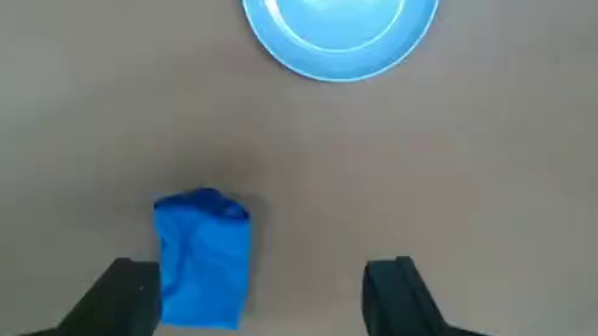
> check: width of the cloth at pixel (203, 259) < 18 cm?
Yep.
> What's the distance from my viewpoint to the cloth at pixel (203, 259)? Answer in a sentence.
From where the picture was taken, the cloth at pixel (203, 259) is about 50.2 cm away.
